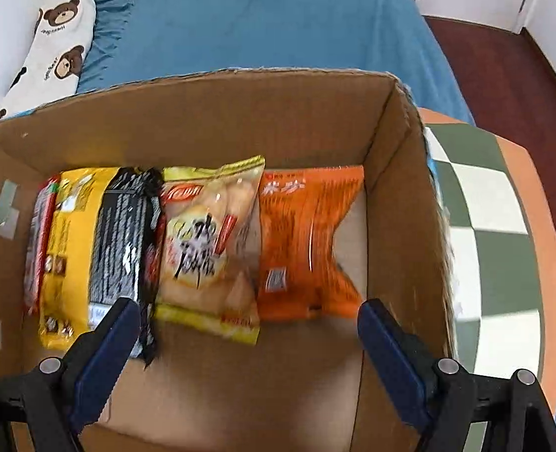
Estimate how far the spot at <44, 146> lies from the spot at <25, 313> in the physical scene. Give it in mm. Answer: It comes to 173 mm.
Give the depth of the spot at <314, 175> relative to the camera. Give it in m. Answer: Looks like 0.219 m.
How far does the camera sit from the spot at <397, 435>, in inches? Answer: Somewhere near 5.0 in.
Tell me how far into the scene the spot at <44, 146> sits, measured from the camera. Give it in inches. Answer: Estimated at 7.9 in.
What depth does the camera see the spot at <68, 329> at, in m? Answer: 0.198 m.
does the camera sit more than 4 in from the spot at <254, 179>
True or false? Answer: true
